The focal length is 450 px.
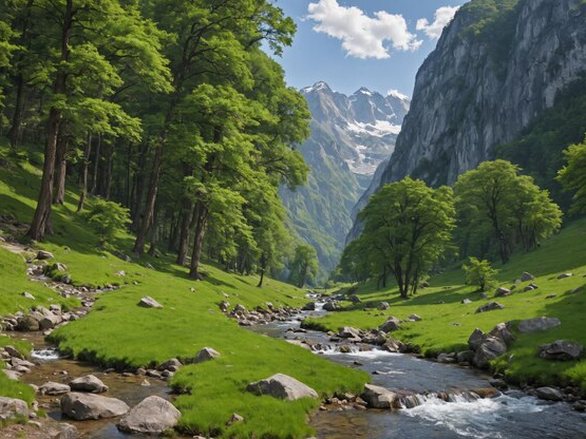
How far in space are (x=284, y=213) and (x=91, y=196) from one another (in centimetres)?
2837

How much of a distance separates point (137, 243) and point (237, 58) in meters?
22.5

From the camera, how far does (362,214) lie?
244ft

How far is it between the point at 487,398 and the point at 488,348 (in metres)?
7.67

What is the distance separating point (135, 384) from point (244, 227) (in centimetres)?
3481

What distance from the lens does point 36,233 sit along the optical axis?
35636mm

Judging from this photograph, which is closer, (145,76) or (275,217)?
(145,76)

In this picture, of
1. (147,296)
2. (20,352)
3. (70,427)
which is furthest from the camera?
(147,296)

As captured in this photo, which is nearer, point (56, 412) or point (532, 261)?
point (56, 412)

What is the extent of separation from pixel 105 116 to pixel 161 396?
26.3 metres

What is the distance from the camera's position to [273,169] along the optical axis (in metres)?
61.3

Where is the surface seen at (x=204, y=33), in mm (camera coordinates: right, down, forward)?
(-9792, -20539, 49392)

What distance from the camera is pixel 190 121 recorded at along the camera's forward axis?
155 ft

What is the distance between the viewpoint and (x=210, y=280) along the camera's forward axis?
2054 inches

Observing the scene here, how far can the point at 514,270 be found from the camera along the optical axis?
72841mm

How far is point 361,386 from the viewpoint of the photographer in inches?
753

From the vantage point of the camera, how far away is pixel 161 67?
127 ft

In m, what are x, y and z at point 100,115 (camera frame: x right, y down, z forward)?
(-15.47, -8.37, 35.91)

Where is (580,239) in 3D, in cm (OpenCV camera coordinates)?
(4737, 322, 7512)

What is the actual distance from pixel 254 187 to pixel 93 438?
40.8 m

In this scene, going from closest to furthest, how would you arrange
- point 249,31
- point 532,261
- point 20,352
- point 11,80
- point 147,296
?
point 20,352 → point 147,296 → point 249,31 → point 11,80 → point 532,261

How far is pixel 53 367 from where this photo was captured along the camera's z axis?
17320 mm
